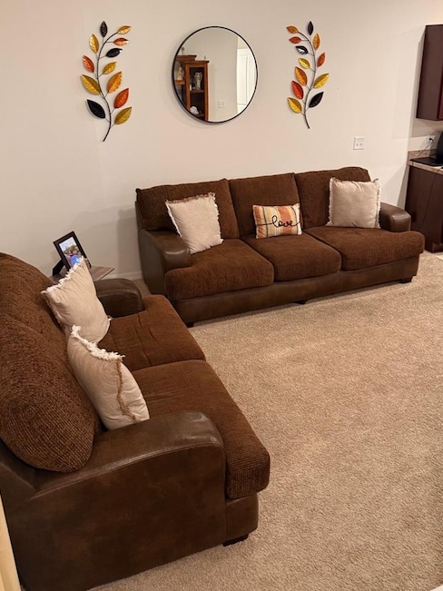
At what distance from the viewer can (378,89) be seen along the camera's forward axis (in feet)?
16.2

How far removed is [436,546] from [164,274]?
2.38 meters

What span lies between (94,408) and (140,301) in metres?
1.24

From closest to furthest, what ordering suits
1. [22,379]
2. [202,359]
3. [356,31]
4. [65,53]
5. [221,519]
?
[22,379] → [221,519] → [202,359] → [65,53] → [356,31]

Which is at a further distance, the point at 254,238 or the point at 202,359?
the point at 254,238

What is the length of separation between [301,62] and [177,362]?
314cm

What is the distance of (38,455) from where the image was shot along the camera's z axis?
1.80 m

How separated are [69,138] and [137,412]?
2789 mm

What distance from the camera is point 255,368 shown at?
3416 millimetres

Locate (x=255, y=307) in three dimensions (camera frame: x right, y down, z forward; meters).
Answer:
(0.26, 0.09, 4.07)

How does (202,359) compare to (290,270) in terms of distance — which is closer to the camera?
(202,359)

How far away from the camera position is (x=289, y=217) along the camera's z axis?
4.48 meters

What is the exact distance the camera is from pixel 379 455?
2.69 meters

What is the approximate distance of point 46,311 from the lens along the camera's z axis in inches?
100

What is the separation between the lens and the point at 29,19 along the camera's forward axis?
377 cm

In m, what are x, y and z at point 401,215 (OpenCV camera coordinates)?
(1.55, -0.69, 4.54)

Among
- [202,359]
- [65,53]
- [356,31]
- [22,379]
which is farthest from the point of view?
[356,31]

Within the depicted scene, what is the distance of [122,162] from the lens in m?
4.37

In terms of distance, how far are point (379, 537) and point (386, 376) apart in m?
1.21

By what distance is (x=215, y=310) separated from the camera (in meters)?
3.95

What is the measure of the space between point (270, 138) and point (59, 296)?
2.85 metres

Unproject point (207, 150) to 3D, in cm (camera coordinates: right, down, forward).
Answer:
(-12, -125, 457)

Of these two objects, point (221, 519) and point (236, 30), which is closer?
point (221, 519)
